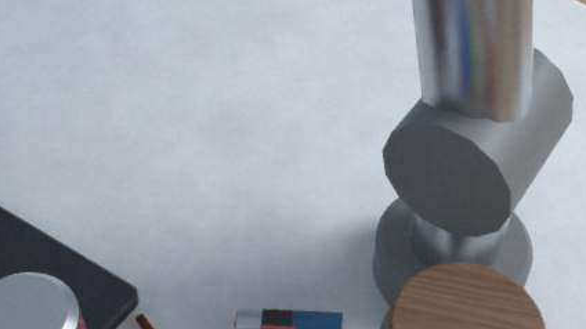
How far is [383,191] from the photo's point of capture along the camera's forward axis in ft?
2.103

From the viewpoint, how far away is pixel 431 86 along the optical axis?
1.494 ft

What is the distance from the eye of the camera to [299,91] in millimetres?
709

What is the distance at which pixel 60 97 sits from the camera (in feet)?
2.302

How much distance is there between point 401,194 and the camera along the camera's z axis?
0.501m
